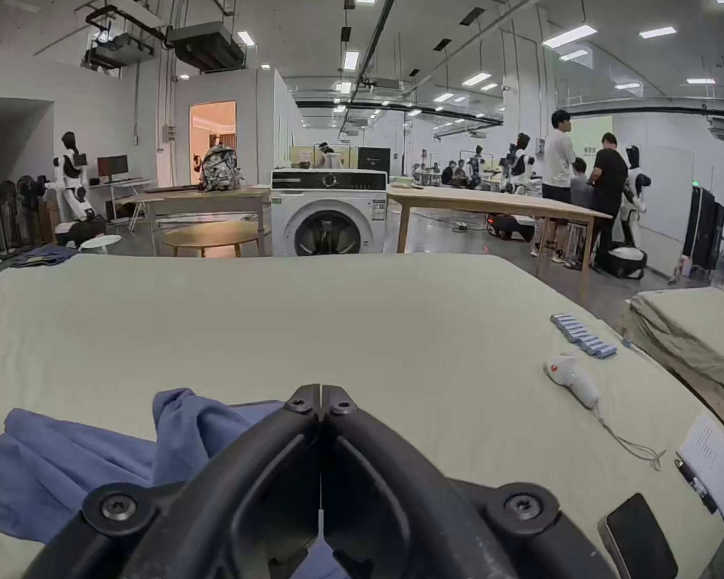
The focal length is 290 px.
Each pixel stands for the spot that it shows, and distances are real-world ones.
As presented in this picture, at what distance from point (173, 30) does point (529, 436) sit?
645.6 cm

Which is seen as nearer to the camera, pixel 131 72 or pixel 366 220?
pixel 366 220

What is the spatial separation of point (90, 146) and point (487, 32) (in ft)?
27.73

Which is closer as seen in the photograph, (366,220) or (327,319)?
(327,319)

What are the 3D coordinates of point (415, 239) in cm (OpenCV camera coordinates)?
(73.6, -66.1, 391.2)

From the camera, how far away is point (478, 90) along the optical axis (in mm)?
7034

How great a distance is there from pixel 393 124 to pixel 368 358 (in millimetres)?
8520

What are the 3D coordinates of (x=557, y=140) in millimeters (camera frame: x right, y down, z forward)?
(2216, -1530, 2504)

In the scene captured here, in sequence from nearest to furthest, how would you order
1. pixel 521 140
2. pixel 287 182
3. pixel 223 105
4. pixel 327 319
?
pixel 327 319, pixel 287 182, pixel 521 140, pixel 223 105

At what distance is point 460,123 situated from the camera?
7327mm

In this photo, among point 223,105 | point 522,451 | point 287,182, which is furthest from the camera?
point 223,105

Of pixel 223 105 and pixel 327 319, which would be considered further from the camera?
pixel 223 105

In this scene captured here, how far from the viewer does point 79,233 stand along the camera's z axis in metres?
2.32

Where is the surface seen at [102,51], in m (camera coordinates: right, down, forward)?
(-4.467, -4.182, 2.467)

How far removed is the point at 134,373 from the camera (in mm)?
366

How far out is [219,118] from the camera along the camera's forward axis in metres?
5.41

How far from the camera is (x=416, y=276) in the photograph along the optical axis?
33.62 inches

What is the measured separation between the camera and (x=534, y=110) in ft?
16.28

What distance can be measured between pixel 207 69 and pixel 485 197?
6.20 m

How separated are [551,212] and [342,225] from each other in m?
1.32

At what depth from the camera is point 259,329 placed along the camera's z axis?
1.781 feet

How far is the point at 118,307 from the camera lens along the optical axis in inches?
20.86

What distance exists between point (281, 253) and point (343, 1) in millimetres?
7469
